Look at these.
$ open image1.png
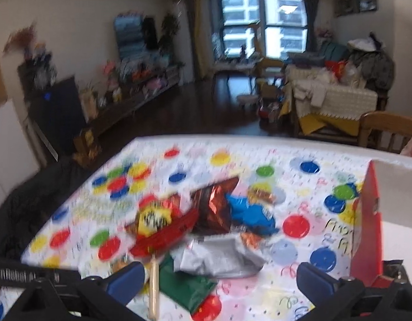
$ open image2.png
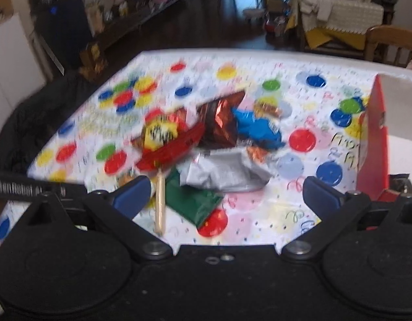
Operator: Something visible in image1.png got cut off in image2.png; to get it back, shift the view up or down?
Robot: up
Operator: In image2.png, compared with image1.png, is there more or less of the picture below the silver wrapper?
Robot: more
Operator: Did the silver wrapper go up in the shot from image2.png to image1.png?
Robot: no
